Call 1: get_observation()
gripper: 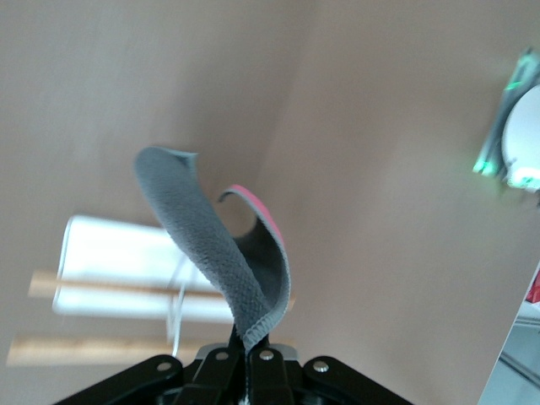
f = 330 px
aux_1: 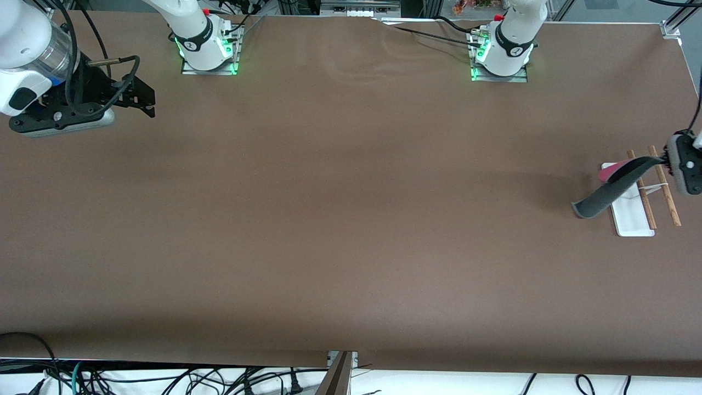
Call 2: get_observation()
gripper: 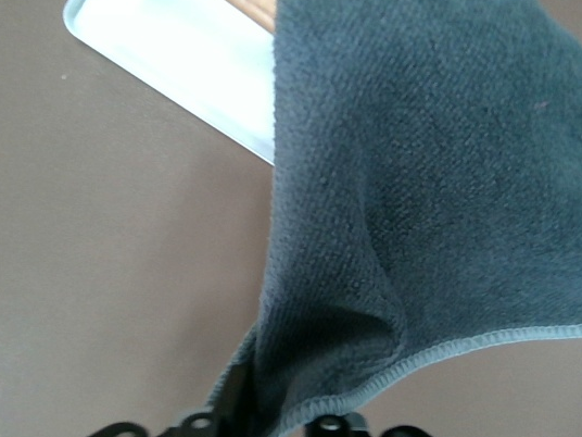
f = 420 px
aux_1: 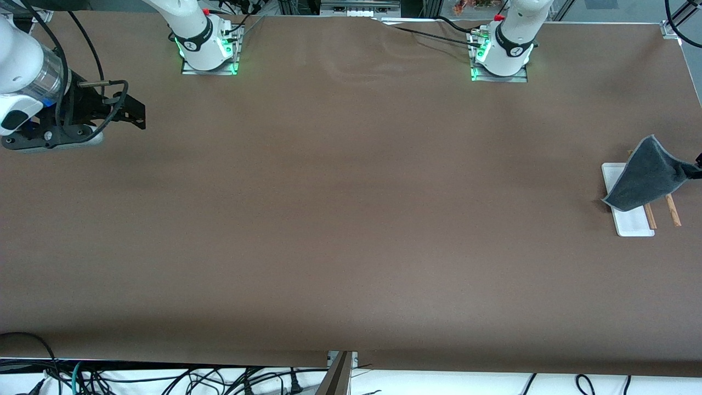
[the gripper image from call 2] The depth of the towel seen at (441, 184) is 5.4 in.
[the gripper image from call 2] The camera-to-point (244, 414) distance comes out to 5.5 in.
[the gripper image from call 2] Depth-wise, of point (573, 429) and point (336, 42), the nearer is point (336, 42).
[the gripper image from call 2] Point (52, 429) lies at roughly 9.8 in from the camera.
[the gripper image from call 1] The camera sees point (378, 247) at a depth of 19.4 in.
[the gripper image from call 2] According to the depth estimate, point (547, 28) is 6.1 in from the camera.
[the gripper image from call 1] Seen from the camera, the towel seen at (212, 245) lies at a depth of 6.1 in.
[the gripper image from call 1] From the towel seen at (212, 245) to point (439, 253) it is 19.3 in.
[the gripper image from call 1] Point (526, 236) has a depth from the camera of 23.7 in.
